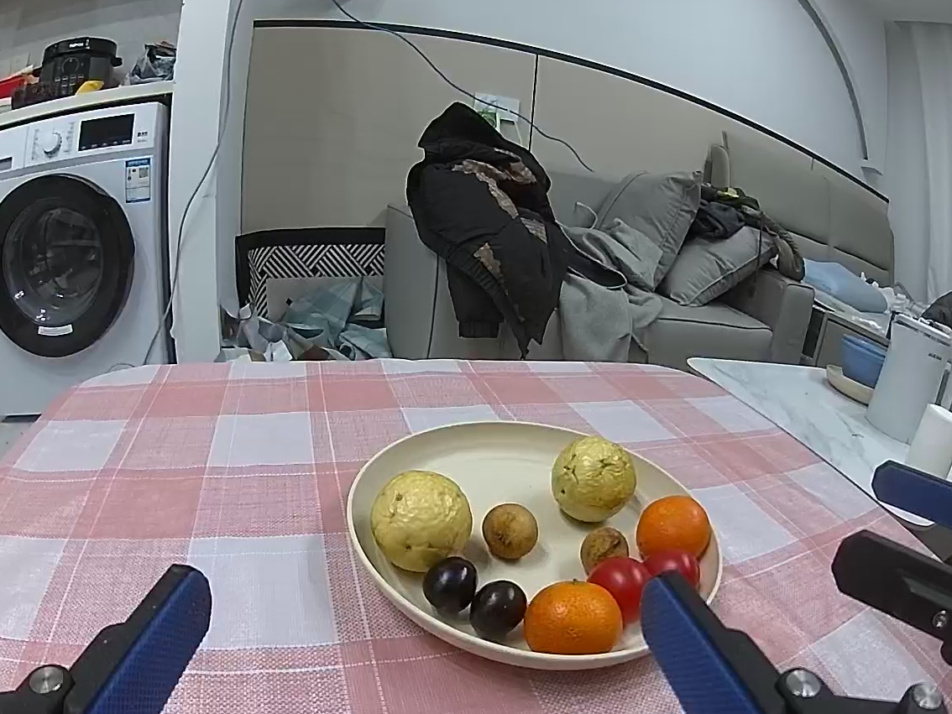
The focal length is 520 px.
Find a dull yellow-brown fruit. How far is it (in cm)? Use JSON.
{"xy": [421, 513], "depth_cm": 22.1}
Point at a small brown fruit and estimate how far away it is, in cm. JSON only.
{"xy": [510, 532], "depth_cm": 24.7}
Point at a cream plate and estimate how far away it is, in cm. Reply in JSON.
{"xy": [496, 460], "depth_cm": 33.9}
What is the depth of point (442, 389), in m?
0.459
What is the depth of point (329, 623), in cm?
21.4
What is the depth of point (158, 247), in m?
1.123
